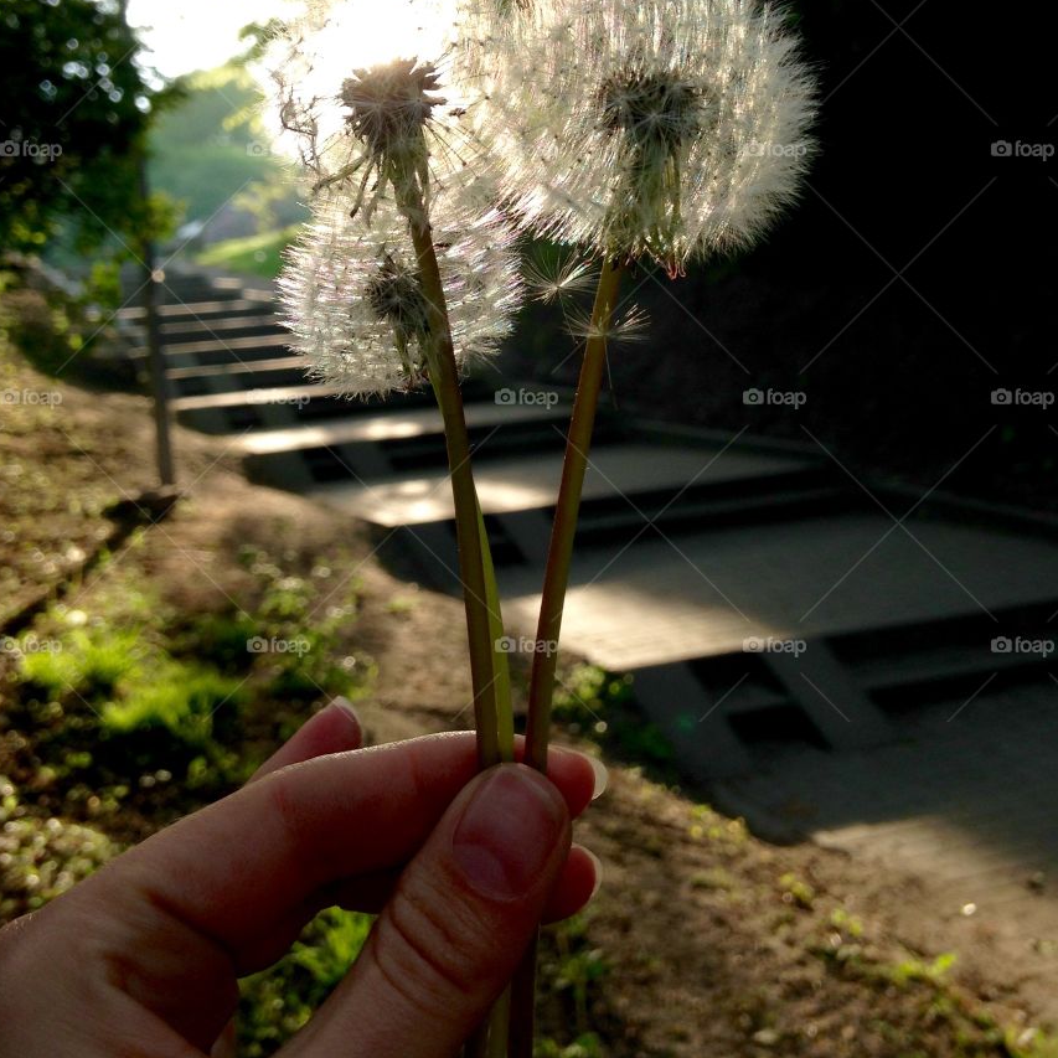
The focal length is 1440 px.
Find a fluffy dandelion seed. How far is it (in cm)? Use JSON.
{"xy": [649, 107], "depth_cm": 20.3}
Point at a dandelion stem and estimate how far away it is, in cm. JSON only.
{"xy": [463, 490], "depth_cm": 18.8}
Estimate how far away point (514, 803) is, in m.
0.209
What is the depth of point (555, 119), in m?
0.208
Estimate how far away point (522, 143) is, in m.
0.209
